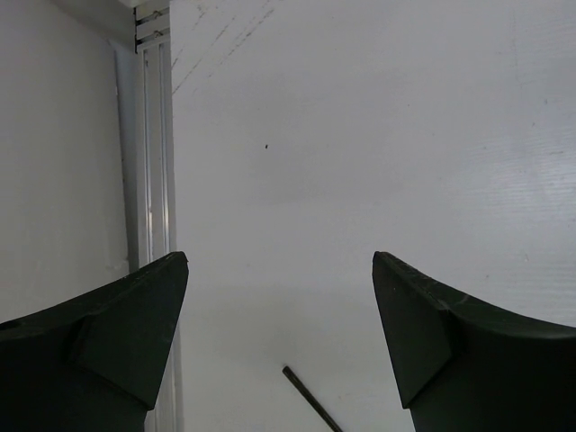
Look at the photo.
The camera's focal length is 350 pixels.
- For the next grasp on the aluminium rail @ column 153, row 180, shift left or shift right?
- Left!
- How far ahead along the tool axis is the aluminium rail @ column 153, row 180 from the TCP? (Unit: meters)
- The aluminium rail @ column 153, row 180 is 0.264 m ahead.
